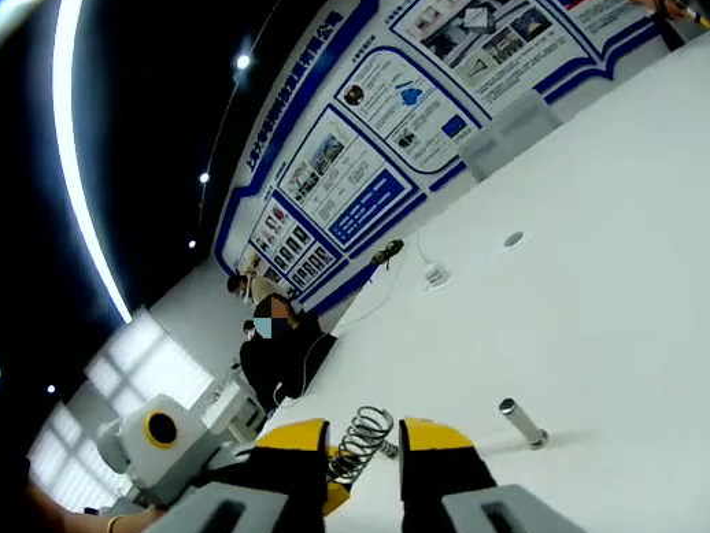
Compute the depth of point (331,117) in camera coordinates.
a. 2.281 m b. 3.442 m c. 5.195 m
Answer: a.
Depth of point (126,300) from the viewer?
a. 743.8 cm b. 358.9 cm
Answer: b.
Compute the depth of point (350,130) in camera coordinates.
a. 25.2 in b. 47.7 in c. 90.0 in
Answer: c.
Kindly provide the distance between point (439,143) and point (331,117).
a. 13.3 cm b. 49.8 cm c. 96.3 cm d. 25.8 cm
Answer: c.
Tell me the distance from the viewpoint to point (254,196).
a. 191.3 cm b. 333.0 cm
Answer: b.
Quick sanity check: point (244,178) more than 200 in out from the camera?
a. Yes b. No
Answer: b.
